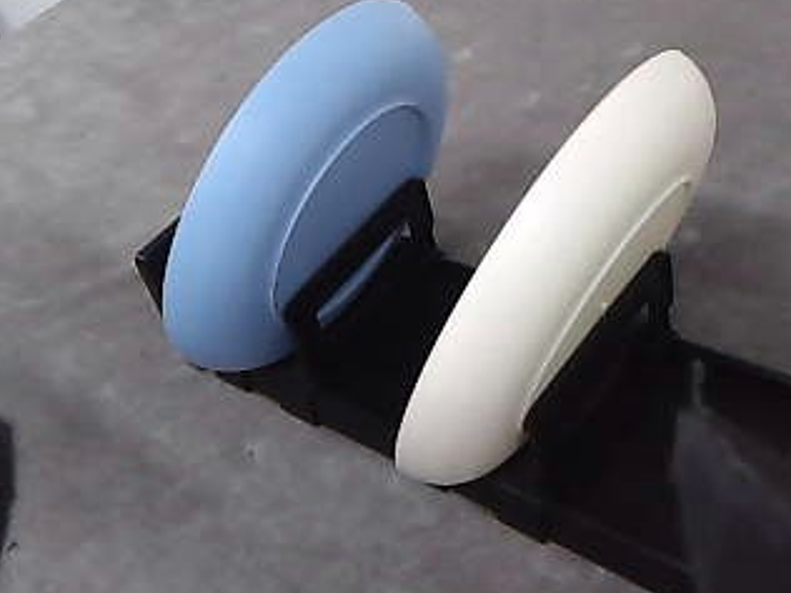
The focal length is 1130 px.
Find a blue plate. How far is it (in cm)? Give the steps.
Pixel: (339, 121)
Opposite edges: (173, 345), (424, 23)
Size in the image = √((424 − 173)² + (345 − 23)²) = 408 px
Real size ≈ 18.5 cm
Distance = focal length × real size / size in the image = 1130 × 18.5 / 408 = 51.2 cm
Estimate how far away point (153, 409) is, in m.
0.601
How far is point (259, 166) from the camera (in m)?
0.458
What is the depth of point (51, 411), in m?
0.620
